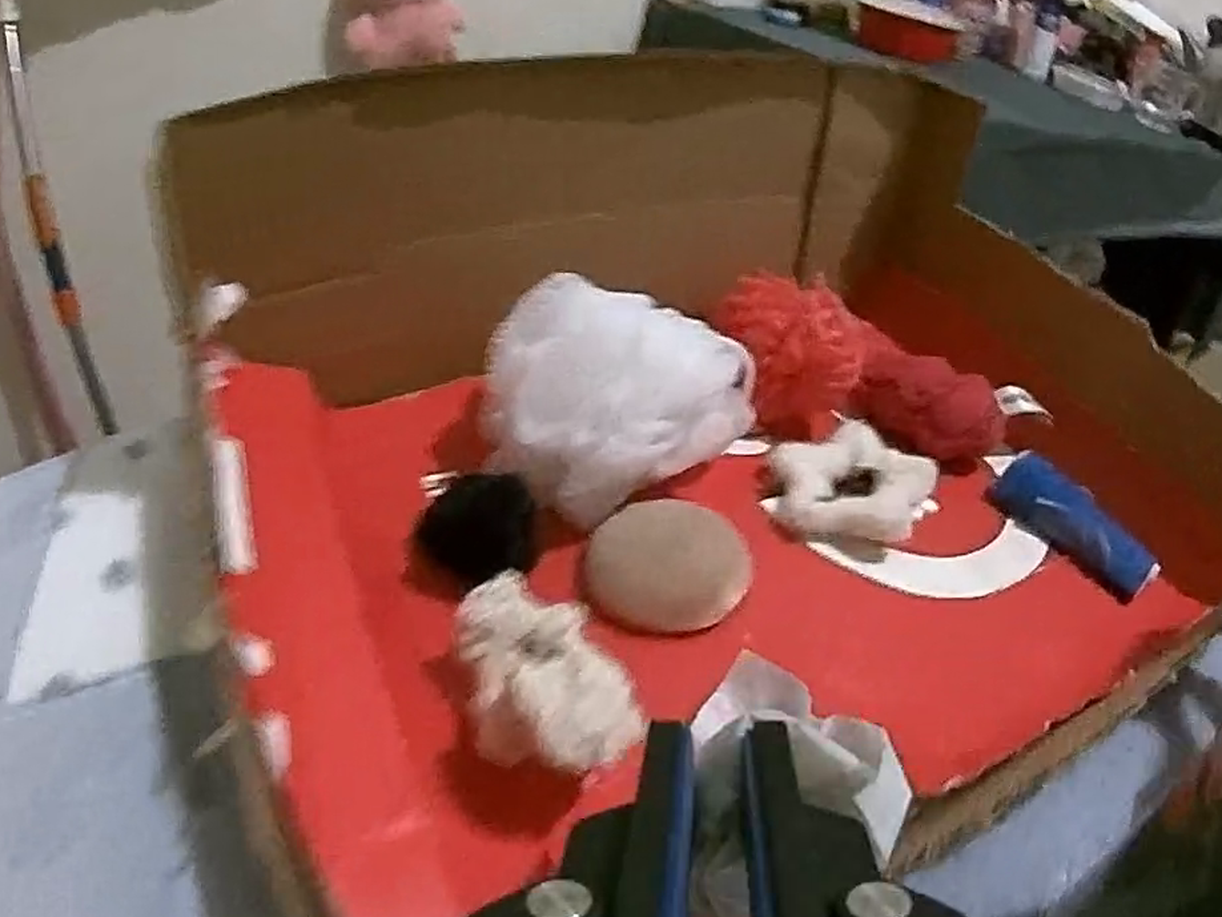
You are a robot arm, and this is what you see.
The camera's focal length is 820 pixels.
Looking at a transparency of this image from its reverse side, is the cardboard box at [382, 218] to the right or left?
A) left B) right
B)
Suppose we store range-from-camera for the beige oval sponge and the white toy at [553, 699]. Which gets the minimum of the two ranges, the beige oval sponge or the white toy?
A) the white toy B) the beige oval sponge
A)
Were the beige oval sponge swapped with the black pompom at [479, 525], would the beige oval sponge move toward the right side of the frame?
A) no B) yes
A)
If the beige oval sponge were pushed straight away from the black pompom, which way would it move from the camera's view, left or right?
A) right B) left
A)
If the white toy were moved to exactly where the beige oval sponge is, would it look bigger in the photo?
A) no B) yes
A)
